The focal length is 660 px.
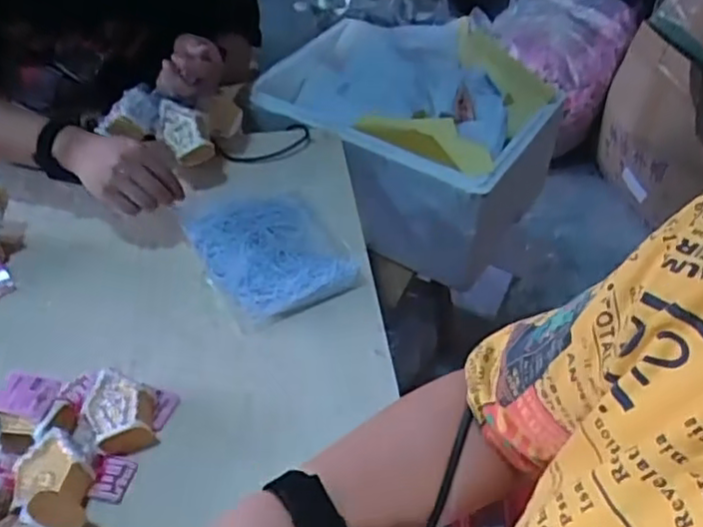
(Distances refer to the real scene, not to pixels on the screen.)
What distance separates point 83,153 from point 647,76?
136.3 centimetres

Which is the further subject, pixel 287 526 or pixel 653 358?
pixel 287 526

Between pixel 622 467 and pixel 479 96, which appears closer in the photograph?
pixel 622 467

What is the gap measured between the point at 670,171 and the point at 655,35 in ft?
1.15

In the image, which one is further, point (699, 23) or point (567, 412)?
point (699, 23)

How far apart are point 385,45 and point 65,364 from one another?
823 millimetres

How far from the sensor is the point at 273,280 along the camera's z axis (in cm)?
85.5

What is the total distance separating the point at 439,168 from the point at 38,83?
650 mm

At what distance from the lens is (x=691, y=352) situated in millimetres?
240

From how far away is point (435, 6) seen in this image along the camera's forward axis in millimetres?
2448

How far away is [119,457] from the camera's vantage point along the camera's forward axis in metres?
0.71

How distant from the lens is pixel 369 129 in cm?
110.8

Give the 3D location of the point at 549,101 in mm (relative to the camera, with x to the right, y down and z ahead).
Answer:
(370, -303, 1217)

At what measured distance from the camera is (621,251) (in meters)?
1.96

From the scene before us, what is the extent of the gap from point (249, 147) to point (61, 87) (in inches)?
12.56

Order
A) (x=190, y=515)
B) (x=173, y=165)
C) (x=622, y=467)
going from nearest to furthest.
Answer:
(x=622, y=467) → (x=190, y=515) → (x=173, y=165)

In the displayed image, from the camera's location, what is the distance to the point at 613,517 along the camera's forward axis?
23.8 centimetres

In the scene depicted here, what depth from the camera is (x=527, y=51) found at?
1972mm

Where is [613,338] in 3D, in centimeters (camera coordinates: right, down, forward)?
(11.7, 3.4, 28.8)

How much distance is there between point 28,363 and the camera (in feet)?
2.57

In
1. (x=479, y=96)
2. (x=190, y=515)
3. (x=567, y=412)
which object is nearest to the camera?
(x=567, y=412)

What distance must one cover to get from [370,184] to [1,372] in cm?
59.0

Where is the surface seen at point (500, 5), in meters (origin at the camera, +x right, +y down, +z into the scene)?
(0.552, -0.955, 2.421)
